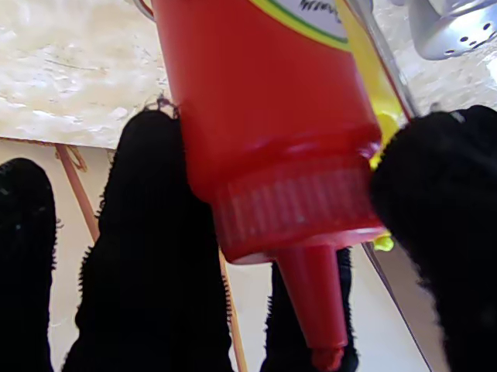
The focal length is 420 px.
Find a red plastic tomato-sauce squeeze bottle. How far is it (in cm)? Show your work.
Location: (265, 90)
Endpoints: (185, 151), (371, 106)
Size in the image = sqrt((371 - 185)^2 + (151 - 106)^2) = 191 px
Real size: about 4.1 cm
Distance = focal length * real size / size in the image = 420 * 4.1 / 191 = 9.0 cm
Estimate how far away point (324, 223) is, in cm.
8.1
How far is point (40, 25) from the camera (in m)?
0.235
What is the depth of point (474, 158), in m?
0.064
